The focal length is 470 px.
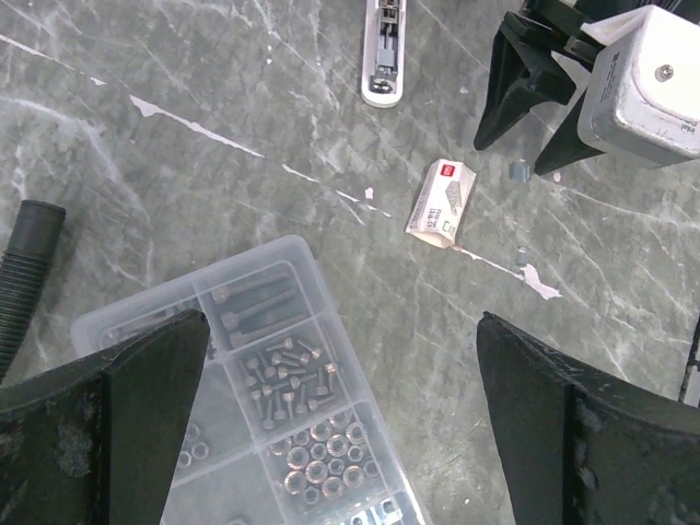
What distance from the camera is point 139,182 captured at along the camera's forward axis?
0.313 meters

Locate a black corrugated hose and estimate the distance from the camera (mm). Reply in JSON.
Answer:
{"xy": [0, 305], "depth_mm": 267}

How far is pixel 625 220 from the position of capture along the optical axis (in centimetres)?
34.5

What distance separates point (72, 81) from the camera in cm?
32.3

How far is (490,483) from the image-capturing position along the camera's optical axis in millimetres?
295

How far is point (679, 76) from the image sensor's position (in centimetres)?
16.4

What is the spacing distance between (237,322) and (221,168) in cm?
11.6

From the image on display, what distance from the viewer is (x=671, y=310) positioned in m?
0.334

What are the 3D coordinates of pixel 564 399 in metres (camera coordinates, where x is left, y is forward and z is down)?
(-0.039, 0.085, 0.025)

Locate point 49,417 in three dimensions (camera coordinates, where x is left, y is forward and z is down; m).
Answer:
(0.048, 0.075, 0.025)

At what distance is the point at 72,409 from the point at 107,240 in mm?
249

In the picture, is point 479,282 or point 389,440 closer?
point 389,440

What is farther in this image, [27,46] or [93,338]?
[27,46]

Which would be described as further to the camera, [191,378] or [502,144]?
[502,144]

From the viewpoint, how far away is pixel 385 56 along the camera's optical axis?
1.069ft

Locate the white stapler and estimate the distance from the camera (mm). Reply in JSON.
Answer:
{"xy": [384, 49], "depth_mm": 327}

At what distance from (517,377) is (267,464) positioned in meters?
0.177

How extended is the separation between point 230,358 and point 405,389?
11.4 cm

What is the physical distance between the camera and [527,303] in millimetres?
323
